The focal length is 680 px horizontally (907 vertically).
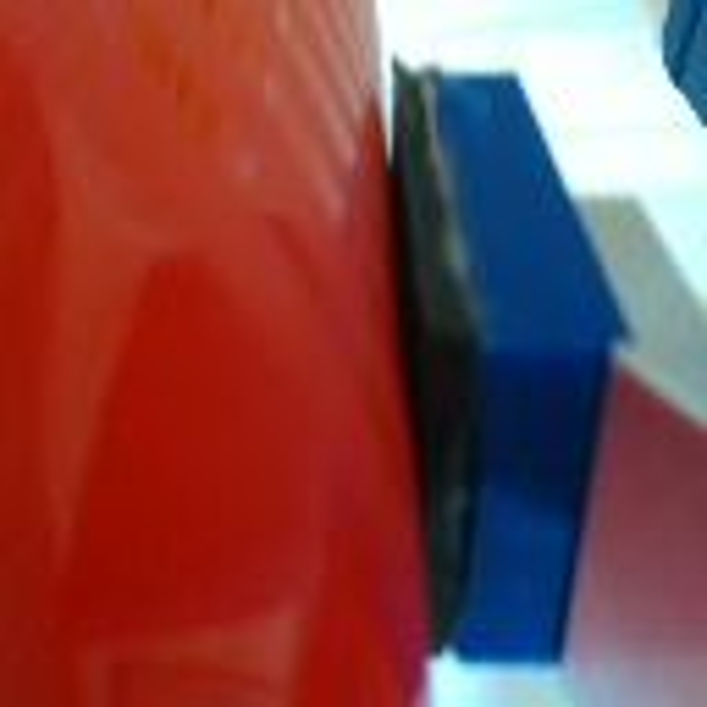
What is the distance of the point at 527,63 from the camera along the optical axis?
1.085 ft

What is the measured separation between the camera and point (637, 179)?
1.190 feet

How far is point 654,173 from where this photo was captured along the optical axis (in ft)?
1.185

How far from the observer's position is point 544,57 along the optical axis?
330 millimetres

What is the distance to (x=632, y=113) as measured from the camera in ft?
1.133

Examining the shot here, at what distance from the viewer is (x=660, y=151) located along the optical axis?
1.166 feet

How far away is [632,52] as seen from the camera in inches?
13.02

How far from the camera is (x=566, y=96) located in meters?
0.340

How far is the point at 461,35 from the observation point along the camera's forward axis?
32.3 centimetres
